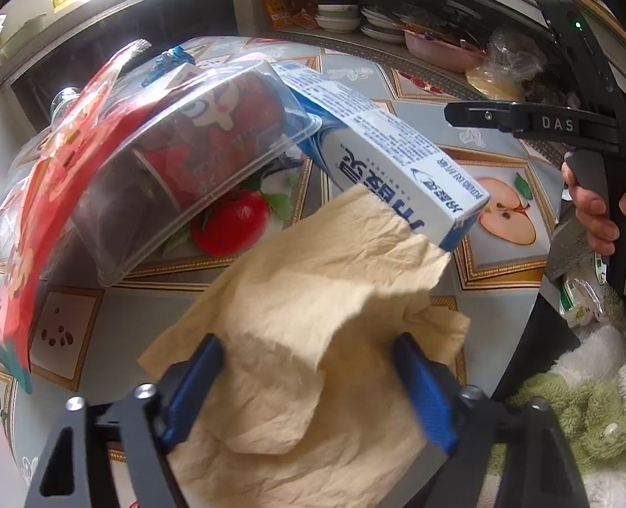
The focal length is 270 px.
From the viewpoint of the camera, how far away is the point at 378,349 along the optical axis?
0.337ft

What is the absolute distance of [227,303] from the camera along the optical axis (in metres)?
0.108

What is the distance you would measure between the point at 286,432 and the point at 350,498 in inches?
1.55

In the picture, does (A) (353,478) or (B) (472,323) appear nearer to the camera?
(A) (353,478)

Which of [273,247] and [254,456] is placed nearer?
[254,456]

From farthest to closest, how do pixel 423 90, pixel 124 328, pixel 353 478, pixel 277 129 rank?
pixel 423 90
pixel 277 129
pixel 124 328
pixel 353 478

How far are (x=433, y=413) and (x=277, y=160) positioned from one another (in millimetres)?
177

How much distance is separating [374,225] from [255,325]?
68 millimetres

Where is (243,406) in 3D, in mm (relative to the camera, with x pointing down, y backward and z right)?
(60, -91, -28)

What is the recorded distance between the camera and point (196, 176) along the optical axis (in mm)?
123

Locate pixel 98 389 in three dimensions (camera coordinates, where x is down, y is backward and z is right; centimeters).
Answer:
(7.0, -9.4, -11.4)

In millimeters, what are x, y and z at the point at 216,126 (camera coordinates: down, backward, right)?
(-68, -123, -50)

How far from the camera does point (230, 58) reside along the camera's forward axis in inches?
12.74

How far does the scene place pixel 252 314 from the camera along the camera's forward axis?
0.334 feet

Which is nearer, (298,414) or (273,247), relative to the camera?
(298,414)

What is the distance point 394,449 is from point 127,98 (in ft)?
1.632

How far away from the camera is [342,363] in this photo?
0.096m

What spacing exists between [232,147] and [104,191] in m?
0.071

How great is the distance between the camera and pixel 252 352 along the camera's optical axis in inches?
3.72

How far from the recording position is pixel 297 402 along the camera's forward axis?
0.087 metres

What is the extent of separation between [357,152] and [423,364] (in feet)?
0.351

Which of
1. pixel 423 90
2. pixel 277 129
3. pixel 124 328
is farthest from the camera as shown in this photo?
pixel 423 90

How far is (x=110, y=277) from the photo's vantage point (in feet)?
0.362
